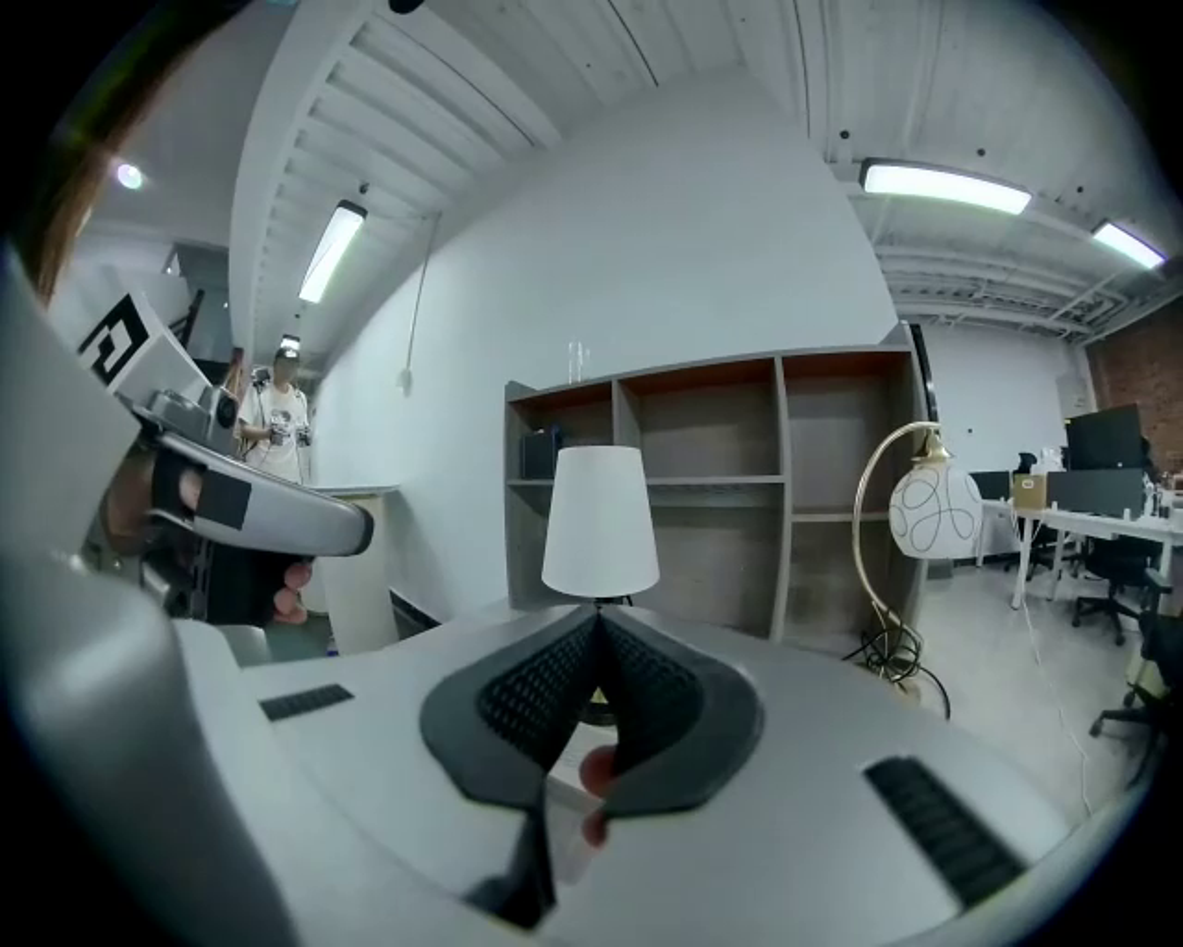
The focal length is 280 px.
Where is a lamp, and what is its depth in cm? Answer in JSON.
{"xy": [599, 526], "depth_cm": 30.9}
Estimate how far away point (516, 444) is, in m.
0.72
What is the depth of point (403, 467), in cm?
129.9
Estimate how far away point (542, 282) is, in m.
0.85
